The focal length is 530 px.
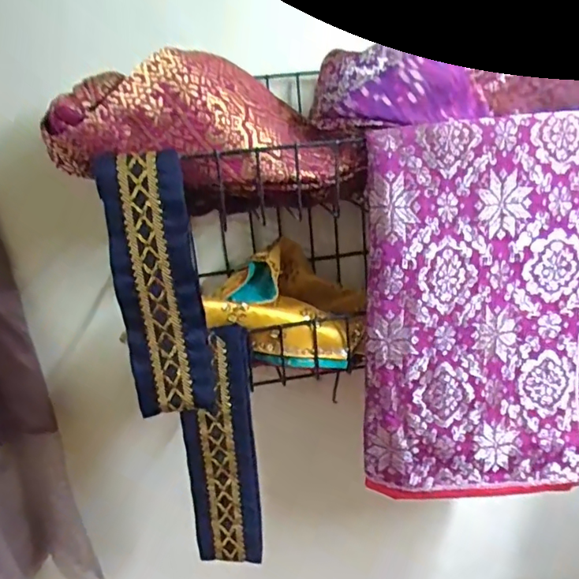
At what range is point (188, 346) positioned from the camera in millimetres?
348

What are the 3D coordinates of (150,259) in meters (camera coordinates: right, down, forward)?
(-0.087, -0.019, 0.330)

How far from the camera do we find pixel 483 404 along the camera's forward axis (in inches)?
16.40

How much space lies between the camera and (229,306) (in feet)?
1.259

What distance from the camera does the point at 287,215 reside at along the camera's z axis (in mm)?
477

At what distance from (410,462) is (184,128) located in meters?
0.307

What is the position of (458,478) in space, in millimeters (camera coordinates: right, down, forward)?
(138, 154, 430)

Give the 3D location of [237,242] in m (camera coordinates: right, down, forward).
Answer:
(-0.046, -0.042, 0.473)

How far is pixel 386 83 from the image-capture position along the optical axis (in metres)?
0.362

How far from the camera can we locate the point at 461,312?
15.51 inches

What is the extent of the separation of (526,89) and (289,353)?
281 millimetres

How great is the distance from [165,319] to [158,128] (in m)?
0.124

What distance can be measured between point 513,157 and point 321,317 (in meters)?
0.179

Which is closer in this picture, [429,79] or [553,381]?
[429,79]

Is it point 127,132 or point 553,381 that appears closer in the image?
point 127,132

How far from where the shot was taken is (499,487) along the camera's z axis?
0.432m

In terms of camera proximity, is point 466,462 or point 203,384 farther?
point 466,462

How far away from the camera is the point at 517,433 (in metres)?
0.426

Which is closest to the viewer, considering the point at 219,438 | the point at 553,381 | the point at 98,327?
the point at 219,438

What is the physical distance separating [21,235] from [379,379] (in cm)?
31.2

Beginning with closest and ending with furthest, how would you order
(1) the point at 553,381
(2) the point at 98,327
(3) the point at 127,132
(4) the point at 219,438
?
1. (3) the point at 127,132
2. (4) the point at 219,438
3. (1) the point at 553,381
4. (2) the point at 98,327

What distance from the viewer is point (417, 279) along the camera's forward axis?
0.381m

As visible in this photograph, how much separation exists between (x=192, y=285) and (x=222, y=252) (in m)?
0.138
